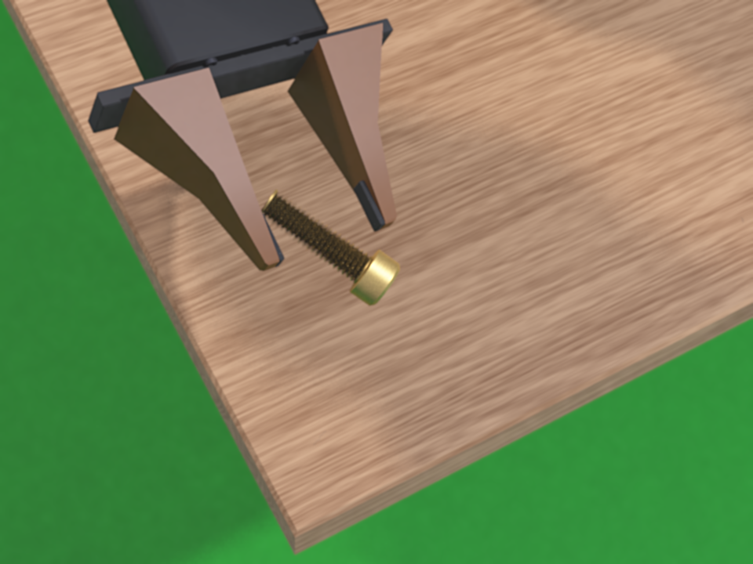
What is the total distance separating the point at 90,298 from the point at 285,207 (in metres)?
1.099

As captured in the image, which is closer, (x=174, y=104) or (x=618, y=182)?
(x=174, y=104)

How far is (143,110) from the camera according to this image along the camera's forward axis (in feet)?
1.359

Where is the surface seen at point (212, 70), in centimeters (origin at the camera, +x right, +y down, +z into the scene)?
(-5.8, -7.5, 43.2)

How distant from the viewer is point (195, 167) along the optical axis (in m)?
0.421

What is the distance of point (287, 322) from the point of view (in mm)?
562

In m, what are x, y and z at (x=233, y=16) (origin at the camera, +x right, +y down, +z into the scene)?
(-0.051, -0.095, 0.437)

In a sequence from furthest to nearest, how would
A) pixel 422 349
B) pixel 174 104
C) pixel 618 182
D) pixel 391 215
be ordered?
pixel 618 182
pixel 422 349
pixel 391 215
pixel 174 104

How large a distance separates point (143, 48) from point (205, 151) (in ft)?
0.162

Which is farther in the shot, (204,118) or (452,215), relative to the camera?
(452,215)

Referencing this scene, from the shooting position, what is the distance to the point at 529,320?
1.869ft

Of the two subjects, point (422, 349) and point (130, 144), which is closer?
point (130, 144)

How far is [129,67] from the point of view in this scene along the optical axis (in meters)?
0.626

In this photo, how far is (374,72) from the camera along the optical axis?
451 mm

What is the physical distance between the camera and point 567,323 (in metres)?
0.570

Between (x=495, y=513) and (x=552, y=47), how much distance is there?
829 millimetres

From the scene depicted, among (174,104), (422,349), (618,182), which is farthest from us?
(618,182)

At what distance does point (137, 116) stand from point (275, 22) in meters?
0.063

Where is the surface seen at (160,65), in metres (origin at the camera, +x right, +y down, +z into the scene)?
(-0.075, -0.076, 0.427)

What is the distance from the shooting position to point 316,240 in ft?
1.413

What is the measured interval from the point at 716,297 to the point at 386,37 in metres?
0.219

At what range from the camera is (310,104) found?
1.519 ft
